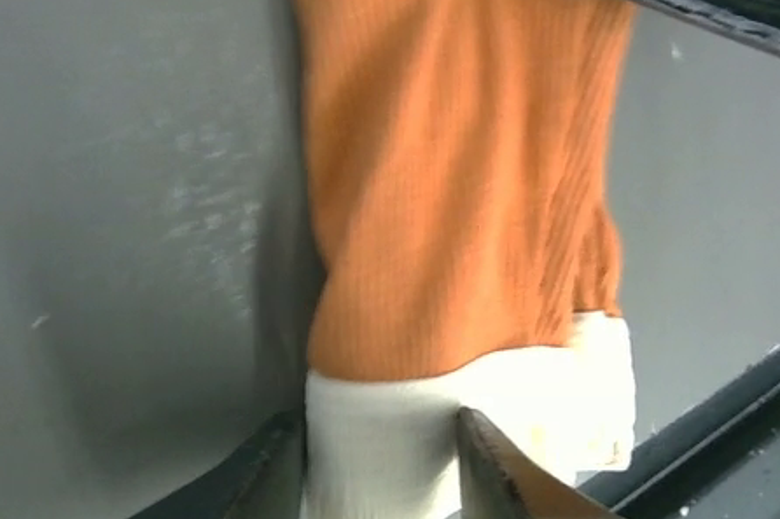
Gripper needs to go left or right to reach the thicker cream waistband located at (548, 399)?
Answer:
right
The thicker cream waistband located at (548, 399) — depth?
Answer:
159 millimetres
